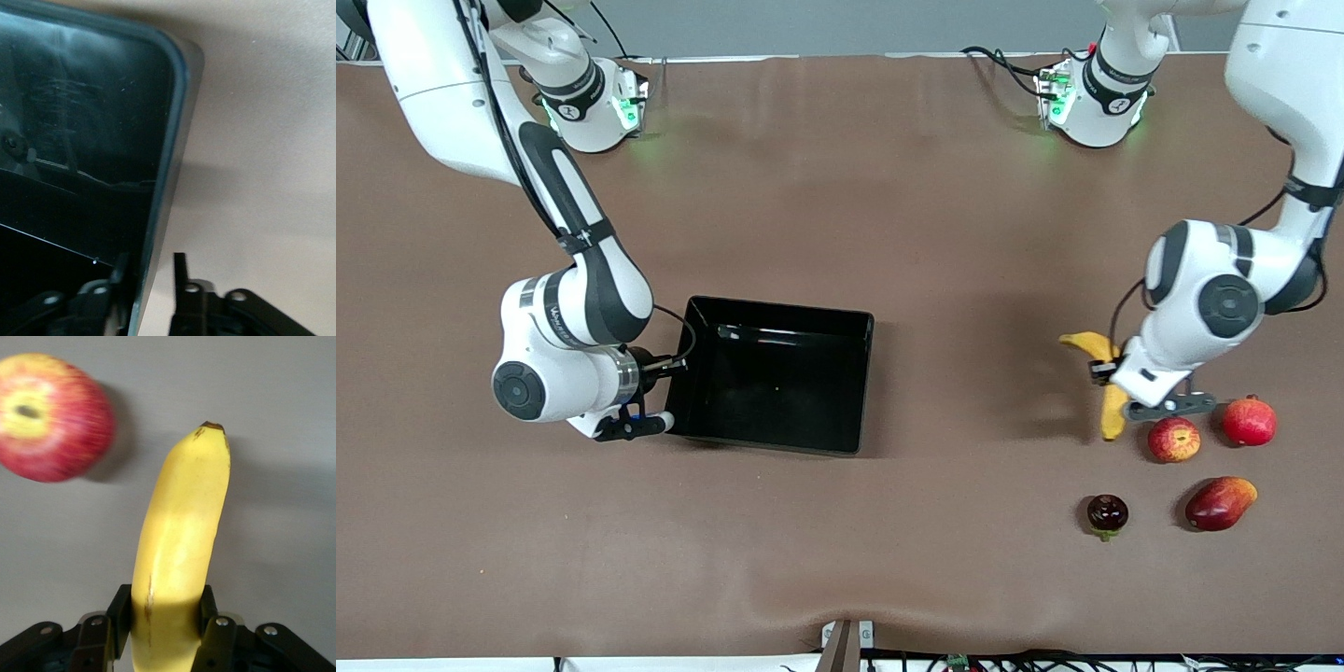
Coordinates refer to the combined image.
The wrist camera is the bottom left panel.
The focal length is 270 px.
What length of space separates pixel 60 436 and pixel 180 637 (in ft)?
0.40

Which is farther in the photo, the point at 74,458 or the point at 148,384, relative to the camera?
the point at 148,384

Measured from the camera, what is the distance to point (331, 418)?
0.618ft

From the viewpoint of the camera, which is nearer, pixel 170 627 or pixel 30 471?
pixel 170 627

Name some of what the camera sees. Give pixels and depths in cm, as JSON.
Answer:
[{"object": "banana", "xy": [180, 525], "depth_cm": 12.8}, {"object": "streaked apple", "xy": [43, 416], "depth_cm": 14.8}]

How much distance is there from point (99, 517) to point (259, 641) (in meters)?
0.15

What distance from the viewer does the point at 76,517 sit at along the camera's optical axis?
0.22 meters

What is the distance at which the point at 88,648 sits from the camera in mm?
94

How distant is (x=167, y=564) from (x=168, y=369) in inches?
5.60

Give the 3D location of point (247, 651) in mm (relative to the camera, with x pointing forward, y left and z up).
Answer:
(104, -31, -58)

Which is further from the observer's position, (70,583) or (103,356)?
(70,583)

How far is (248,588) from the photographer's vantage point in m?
0.22

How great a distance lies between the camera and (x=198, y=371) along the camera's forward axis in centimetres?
19.4

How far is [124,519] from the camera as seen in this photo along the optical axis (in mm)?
219

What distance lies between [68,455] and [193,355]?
114 mm

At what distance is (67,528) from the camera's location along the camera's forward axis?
22.6 centimetres

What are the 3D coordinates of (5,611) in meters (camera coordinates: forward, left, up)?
(0.247, 0.145, -0.096)

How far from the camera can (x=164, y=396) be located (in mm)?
199
